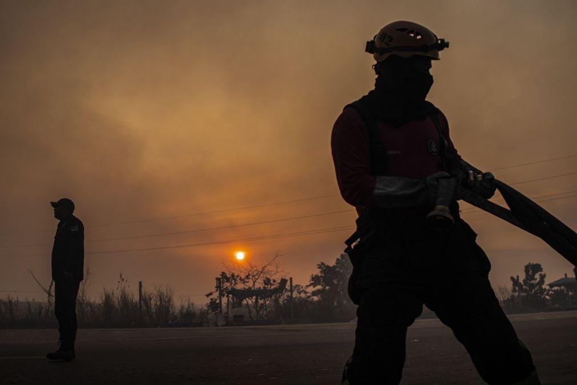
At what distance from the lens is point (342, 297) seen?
39.2 m

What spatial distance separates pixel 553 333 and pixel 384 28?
10.7 m

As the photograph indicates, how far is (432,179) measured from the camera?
10.5 feet

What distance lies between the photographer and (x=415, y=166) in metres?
3.31

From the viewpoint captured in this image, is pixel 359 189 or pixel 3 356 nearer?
pixel 359 189

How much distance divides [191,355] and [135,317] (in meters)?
14.9

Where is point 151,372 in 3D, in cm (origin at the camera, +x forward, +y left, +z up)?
(801, 147, -193)

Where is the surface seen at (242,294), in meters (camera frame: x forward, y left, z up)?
(33.69, 2.08, -4.59)

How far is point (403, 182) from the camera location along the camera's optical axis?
3.21 meters

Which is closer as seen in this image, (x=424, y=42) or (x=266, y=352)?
(x=424, y=42)

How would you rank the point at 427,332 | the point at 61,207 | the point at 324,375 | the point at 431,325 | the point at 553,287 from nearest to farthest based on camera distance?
the point at 324,375 < the point at 61,207 < the point at 427,332 < the point at 431,325 < the point at 553,287

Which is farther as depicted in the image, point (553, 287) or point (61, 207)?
point (553, 287)

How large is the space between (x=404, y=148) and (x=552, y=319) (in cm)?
1870

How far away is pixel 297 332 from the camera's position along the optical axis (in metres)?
17.8

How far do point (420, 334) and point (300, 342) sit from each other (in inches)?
108

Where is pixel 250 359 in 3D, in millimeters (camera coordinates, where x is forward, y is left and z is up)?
(9555, 488, -2125)

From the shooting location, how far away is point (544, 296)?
39750mm

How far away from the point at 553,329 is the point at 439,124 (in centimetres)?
1208

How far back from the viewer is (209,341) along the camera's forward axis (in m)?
14.5

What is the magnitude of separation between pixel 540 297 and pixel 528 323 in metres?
21.9

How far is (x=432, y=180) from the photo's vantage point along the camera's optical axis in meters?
3.18

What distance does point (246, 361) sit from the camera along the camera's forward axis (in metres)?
9.20

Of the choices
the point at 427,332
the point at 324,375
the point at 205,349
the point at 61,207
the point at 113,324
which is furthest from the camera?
the point at 113,324
